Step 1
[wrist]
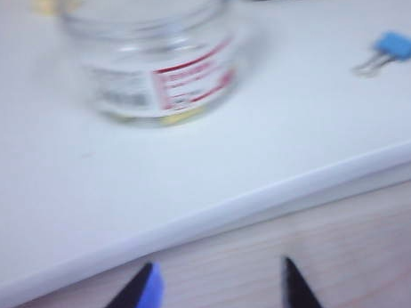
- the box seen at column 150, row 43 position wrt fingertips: 4.8 cm to the left, 0.9 cm up, 13.2 cm forward.
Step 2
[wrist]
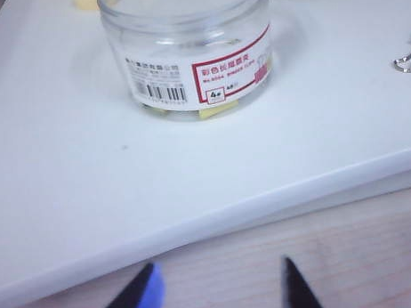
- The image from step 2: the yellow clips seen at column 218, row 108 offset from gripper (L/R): 1.7 cm to the left.
